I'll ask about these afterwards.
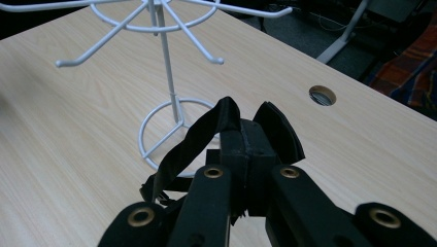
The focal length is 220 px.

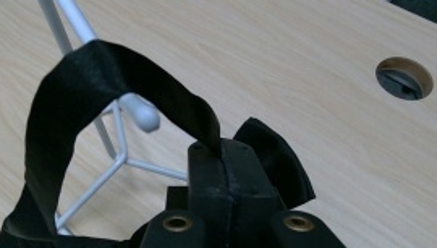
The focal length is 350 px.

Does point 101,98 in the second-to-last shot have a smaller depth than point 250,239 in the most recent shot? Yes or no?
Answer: no
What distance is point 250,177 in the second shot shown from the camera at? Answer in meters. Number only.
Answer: 0.09
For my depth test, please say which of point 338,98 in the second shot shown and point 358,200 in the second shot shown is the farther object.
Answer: point 338,98 in the second shot shown
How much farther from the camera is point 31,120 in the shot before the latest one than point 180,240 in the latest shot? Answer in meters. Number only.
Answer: 0.28
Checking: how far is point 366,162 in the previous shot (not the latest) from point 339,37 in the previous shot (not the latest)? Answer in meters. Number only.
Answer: 1.49
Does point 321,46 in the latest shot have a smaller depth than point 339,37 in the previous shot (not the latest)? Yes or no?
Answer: yes
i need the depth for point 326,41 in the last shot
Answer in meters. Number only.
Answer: 0.36
